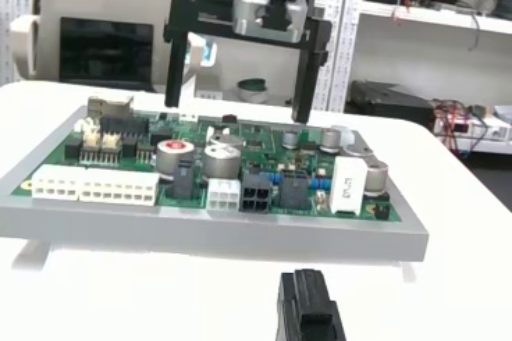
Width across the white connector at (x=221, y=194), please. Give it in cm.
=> Approx. 1.4 centimetres.
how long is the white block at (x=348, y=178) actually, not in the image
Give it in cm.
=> Approx. 2.5 centimetres.
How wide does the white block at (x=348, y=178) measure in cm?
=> Approx. 1.4 centimetres.
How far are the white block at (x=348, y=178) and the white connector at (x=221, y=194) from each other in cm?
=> Approx. 5.7 centimetres.
